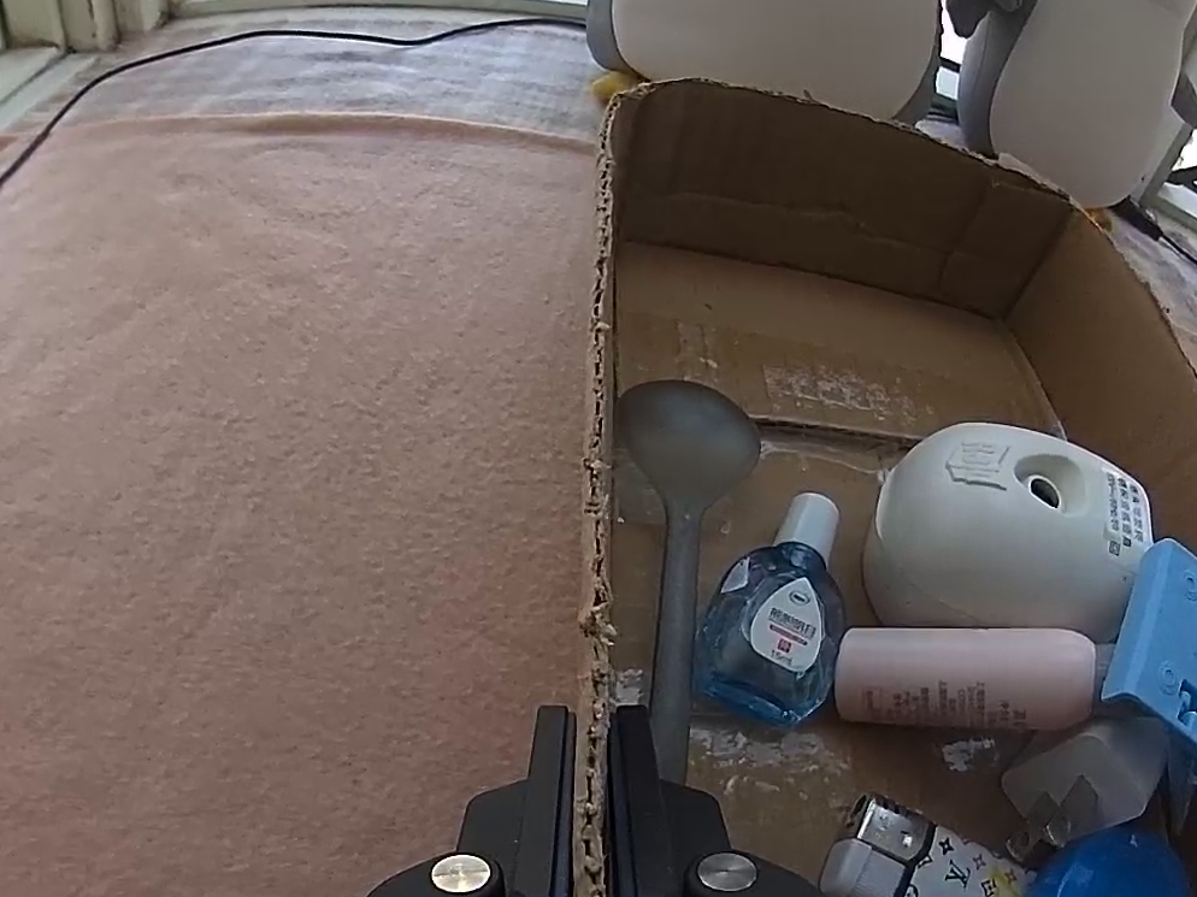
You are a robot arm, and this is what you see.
If the wrist camera were aimed at the pink bottle @ column 950, row 678, which way should it pan to aim at the blue bottle @ column 770, row 635, left or right? Answer: left
Suppose the picture is mirrored top-to-bottom. Is the blue bottle @ column 770, row 635 then to the left or right of the pink bottle @ column 950, row 678? Answer: left
